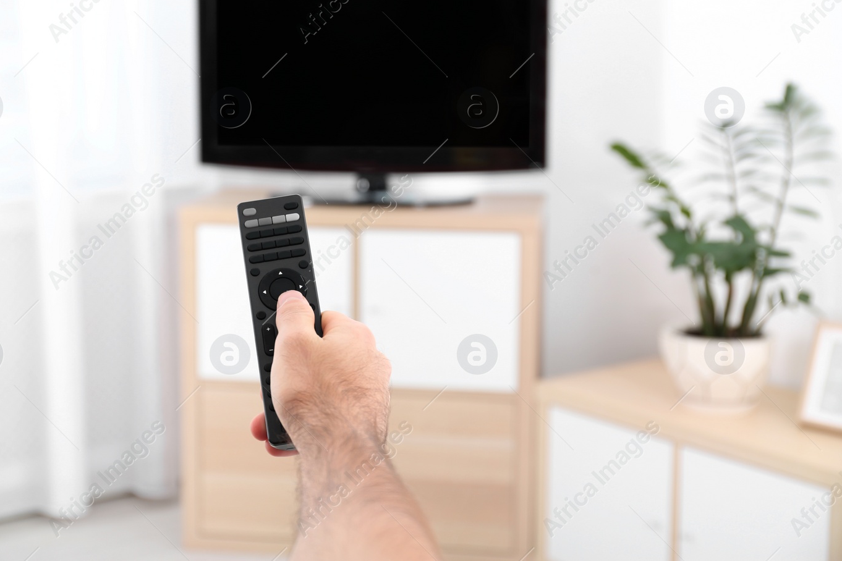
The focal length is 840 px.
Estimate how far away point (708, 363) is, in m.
1.612
